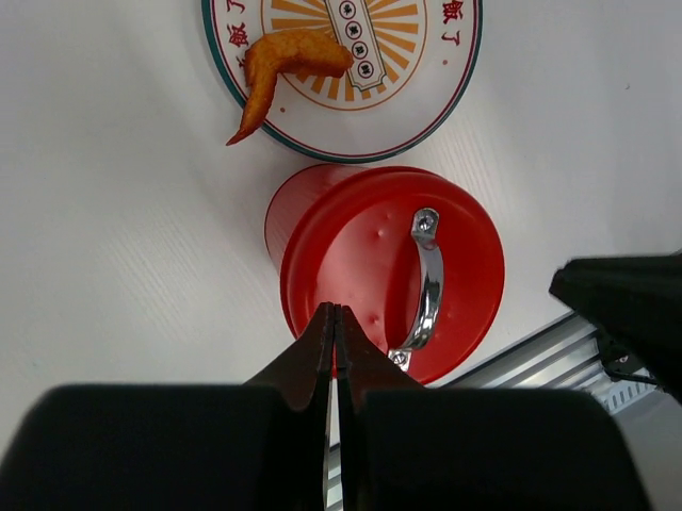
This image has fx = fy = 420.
The actual distance between pixel (239,68) and pixel (616,313) is close to 265 millimeters.
Of pixel (600,153) and pixel (231,195), the more distant from the viewpoint is pixel (600,153).
The z-distance from the camera to pixel (616,313) is 115 millimeters.
The range from the camera to pixel (27,192) is 281 millimeters.
From the lens, pixel (239,68) is about 281 millimeters away.
Between pixel (178,77) and pixel (449,192), the one lying at greater depth is pixel (178,77).
From pixel (231,195) to pixel (27,192) it is 136 millimeters.
